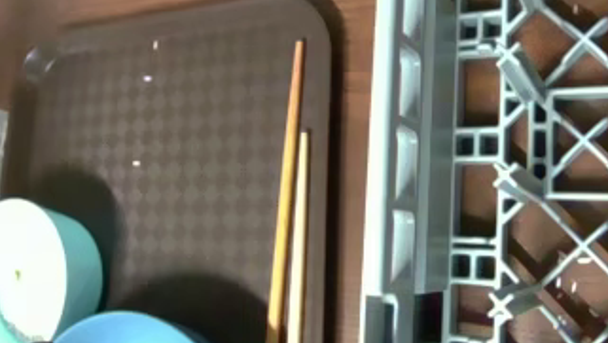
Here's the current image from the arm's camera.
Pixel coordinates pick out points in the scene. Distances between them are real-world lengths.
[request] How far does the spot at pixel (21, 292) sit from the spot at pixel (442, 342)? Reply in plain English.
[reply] roughly 0.336 meters
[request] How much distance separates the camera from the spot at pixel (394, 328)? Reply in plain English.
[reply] Around 0.278 meters.
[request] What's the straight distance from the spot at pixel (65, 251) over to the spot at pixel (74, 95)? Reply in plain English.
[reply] That's roughly 0.140 meters.
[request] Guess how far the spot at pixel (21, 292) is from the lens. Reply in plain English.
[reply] I'd estimate 0.493 meters.
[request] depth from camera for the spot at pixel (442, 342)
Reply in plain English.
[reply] Roughly 0.326 meters from the viewpoint.
